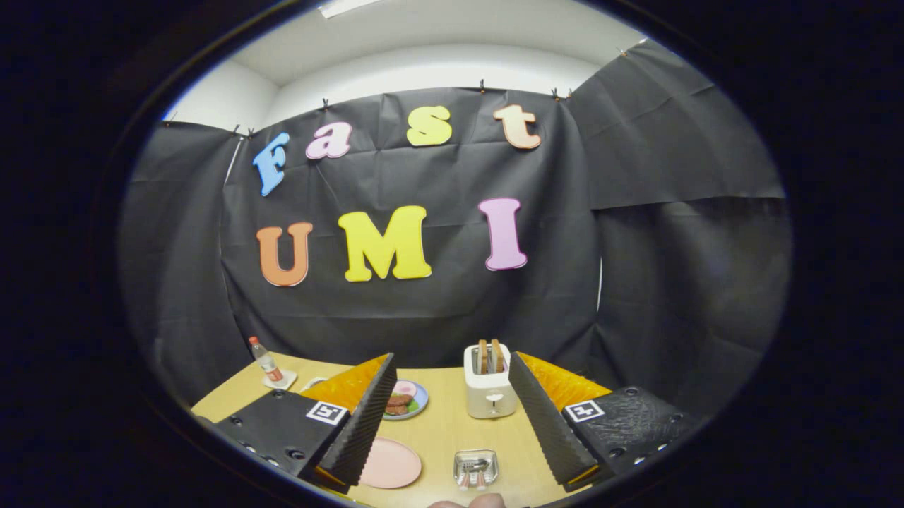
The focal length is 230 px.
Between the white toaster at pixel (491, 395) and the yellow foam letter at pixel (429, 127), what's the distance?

113 cm or so.

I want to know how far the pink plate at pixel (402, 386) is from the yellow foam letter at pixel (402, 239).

Looks like 60 cm.

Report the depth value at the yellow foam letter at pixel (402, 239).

It's 84 cm away.

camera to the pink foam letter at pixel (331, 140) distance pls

The depth is 79 cm.

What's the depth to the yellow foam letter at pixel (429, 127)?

Approximately 85 cm.

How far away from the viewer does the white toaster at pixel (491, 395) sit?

It's 41 cm away.

